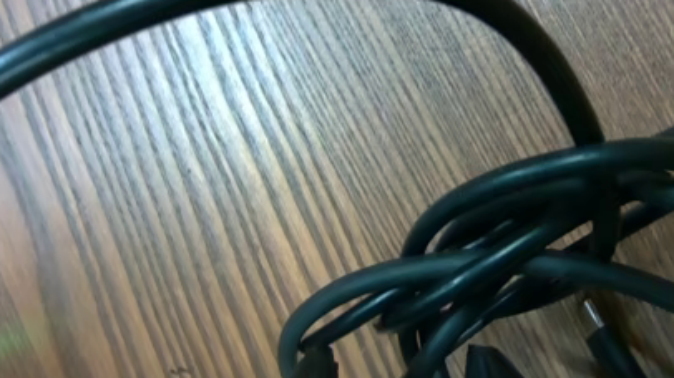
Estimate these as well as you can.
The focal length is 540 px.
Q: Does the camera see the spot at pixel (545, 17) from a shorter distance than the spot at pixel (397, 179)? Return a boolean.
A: true
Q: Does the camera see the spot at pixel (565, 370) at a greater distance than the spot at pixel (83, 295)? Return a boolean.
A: false
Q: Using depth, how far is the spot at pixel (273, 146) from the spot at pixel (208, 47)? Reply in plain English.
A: In the real scene, the spot at pixel (273, 146) and the spot at pixel (208, 47) are separated by 0.036 m, point to point.
